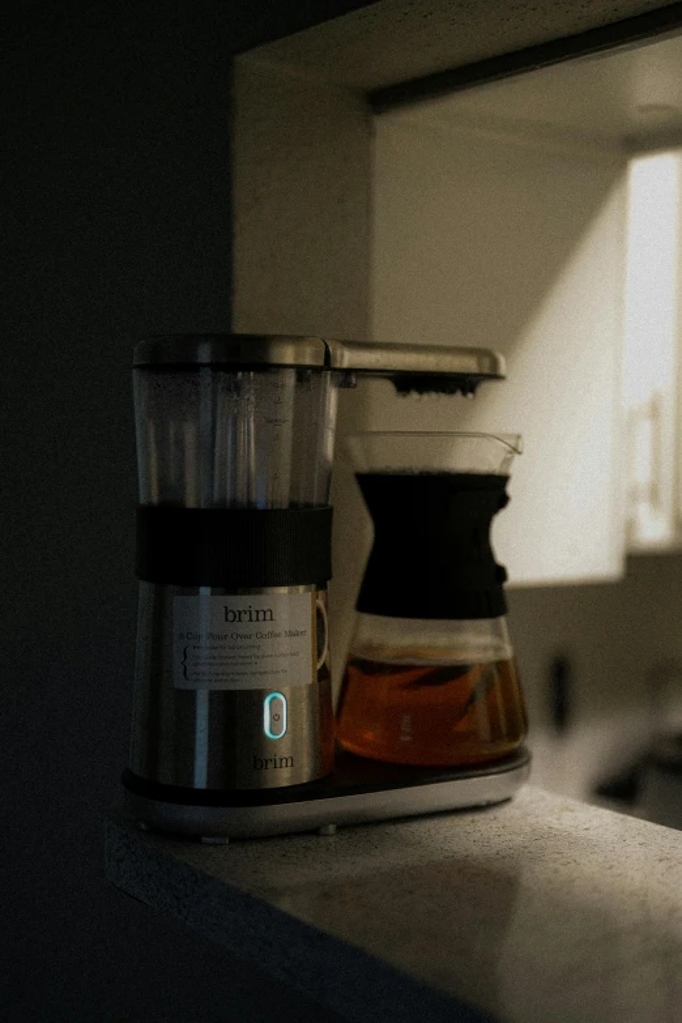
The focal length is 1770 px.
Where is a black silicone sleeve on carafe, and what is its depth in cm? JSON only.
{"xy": [433, 545], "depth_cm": 127.7}
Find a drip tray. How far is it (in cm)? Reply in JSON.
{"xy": [327, 800], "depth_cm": 122.5}
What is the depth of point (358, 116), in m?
1.413
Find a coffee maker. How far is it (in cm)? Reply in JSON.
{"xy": [260, 589], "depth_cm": 120.6}
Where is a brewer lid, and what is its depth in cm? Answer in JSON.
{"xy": [329, 357], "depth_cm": 123.1}
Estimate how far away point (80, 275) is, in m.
1.428
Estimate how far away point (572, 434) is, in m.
1.605
